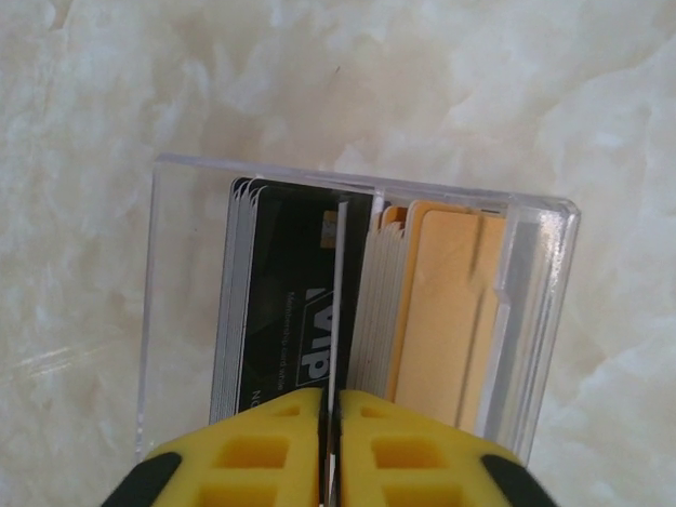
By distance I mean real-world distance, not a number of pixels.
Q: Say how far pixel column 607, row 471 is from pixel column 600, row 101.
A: approximately 11.9 centimeters
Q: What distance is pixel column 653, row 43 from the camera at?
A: approximately 12.6 centimeters
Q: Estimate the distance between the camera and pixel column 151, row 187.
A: approximately 21.1 centimeters
